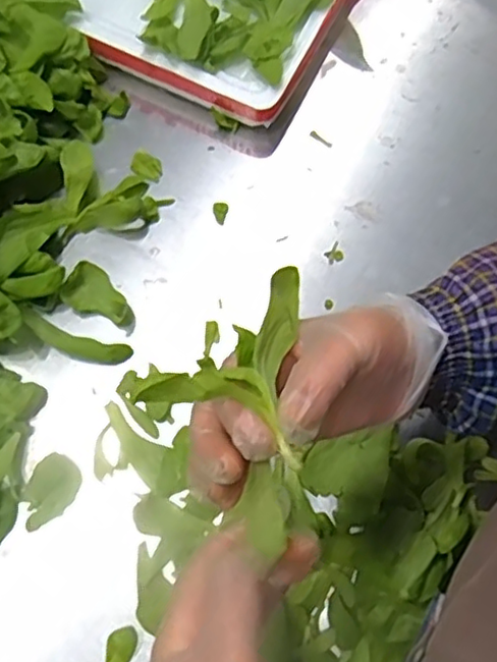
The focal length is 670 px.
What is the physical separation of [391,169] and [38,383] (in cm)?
33.6

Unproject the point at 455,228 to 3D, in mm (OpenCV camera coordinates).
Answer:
(172, -86, 547)

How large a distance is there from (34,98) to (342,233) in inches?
10.63

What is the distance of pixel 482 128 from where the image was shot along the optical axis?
56.3 centimetres

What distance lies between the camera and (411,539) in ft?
1.486

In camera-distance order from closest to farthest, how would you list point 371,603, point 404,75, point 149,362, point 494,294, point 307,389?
point 307,389, point 494,294, point 371,603, point 149,362, point 404,75

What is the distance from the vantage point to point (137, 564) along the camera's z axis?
47.6cm

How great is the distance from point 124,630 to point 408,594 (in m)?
0.192

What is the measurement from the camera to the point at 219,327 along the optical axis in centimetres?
52.5

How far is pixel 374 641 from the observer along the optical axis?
44.1 cm

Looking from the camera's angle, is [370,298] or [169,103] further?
[169,103]

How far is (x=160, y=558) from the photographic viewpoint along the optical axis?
0.475 meters

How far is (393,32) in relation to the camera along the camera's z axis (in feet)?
1.929

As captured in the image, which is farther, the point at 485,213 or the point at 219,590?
the point at 485,213

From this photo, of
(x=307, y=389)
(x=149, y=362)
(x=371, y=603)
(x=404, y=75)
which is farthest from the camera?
(x=404, y=75)

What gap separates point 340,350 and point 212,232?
273mm

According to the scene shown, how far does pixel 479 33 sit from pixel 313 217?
24.0cm

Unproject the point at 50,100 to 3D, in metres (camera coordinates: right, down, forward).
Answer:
(-0.157, -0.185, 0.524)

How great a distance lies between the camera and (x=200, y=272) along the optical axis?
0.539 m

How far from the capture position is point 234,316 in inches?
20.79

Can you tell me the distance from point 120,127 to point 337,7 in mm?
216

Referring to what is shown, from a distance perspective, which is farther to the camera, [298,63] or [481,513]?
[298,63]

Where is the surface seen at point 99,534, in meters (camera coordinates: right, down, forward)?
(-0.106, 0.143, 0.486)
